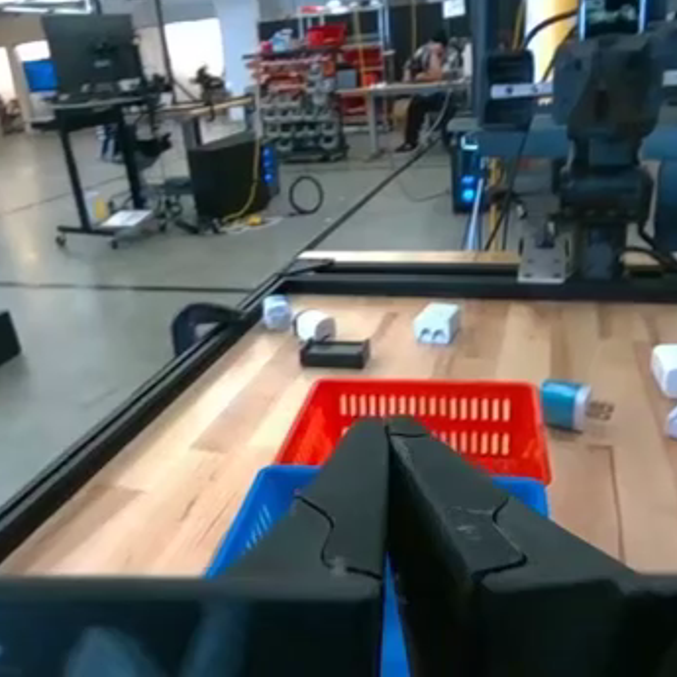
Left or right: where is the blue bin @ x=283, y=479 relative to the jaws? left
In the wrist image, what vertical offset does the blue bin have from the end effector's pointing axis? 14.4 centimeters down
How far ahead of the fingertips, along the gripper's axis, is the blue bin? 20.8 centimeters
